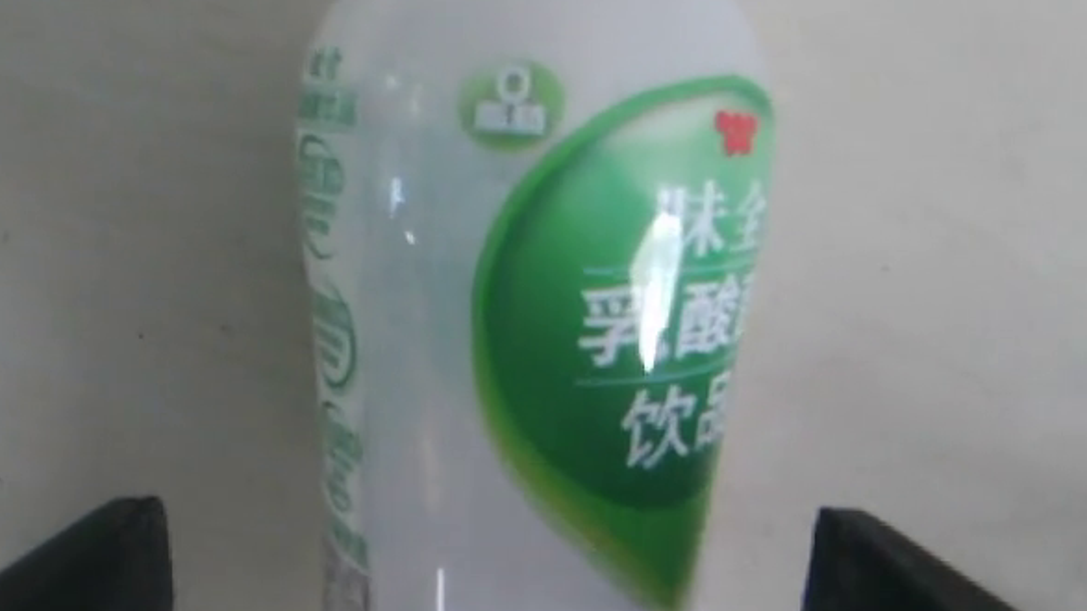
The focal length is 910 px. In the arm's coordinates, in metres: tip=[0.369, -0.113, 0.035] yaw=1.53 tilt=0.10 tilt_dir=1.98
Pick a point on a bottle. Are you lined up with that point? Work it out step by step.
Bottle: pixel (513, 389)
Where the gripper would land: (503, 570)
Offset right in the picture ≈ 0.001 m
Offset up in the picture ≈ 0.028 m
Picture right, in the arm's axes = (cos(yaw), sin(yaw)) = (cos(1.53), sin(1.53)) = (0.041, 0.999)
Picture up, in the arm's axes = (-sin(yaw), cos(yaw)) = (-0.999, 0.041)
Move = offset right · picture right + offset up · picture up = 0.001 · (0.041, 0.999) + 0.028 · (-0.999, 0.041) = (-0.028, 0.002) m
Target = tip + move = (0.369, -0.113) + (-0.028, 0.002) = (0.341, -0.111) m
Distance to move = √((-0.028)² + 0.002²) = 0.028 m
Lined up (within 0.02 m)? 0.028 ≥ 0.02, so no
